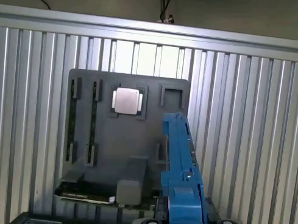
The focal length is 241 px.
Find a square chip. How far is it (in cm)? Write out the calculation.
Location: (127, 101)
Edges: (112, 99), (142, 102)
Size in the image = √((142 − 112)² + (102 − 99)²) = 30 px
Physical size ≈ 4.9 cm
Depth = focal length × physical size ÷ size in the image = 241 × 4.9 ÷ 30 = 39.4 cm
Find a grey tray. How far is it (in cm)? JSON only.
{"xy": [101, 138], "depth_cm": 40.9}
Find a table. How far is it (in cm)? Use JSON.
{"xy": [275, 132], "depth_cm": 42.8}
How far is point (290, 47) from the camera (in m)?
0.424
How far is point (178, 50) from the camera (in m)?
0.415
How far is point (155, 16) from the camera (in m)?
1.230
